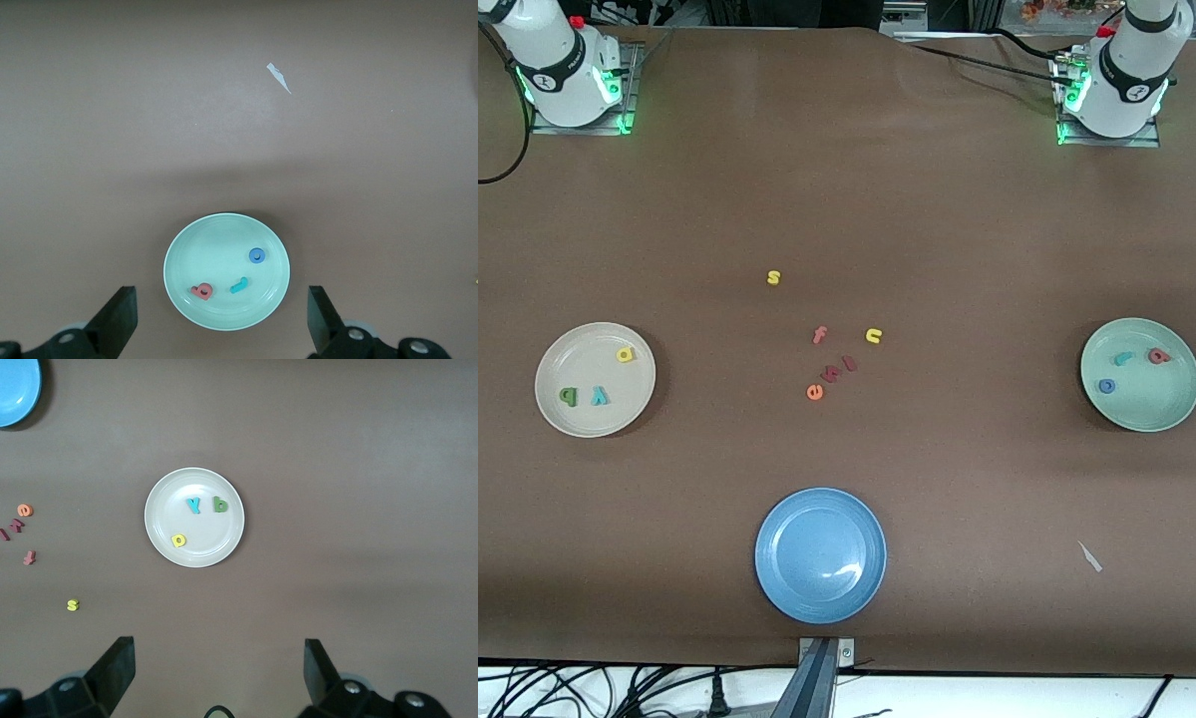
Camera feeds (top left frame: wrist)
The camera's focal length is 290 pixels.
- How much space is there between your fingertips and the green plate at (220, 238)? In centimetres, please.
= 30.5
